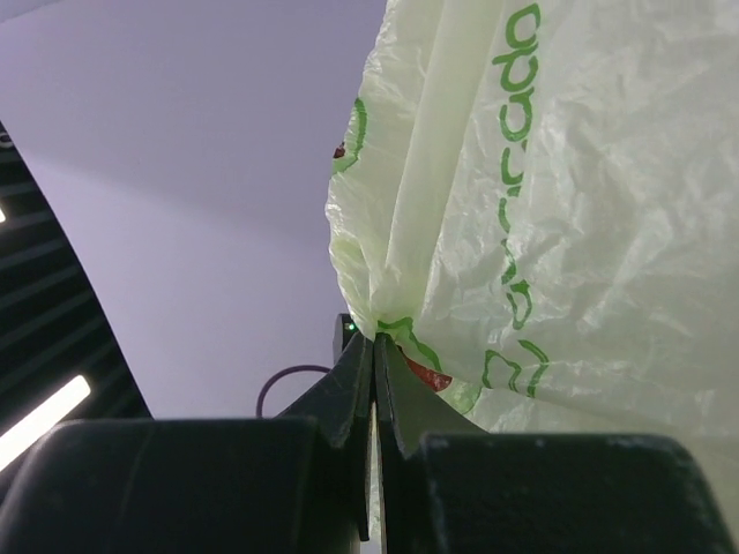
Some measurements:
am i right that the surface at (x=69, y=162) is further from camera than the surface at (x=66, y=417)
=> no
Which object has the greater depth, the surface at (x=213, y=399) or the surface at (x=194, y=149)?
=> the surface at (x=213, y=399)
please estimate depth for the surface at (x=395, y=399)
=> Roughly 8.9 cm from the viewpoint.
What's the range from the camera to the surface at (x=86, y=392)?
=> It's 205.7 cm away.
please estimate depth for the surface at (x=262, y=52)
=> 69.2 cm or so.
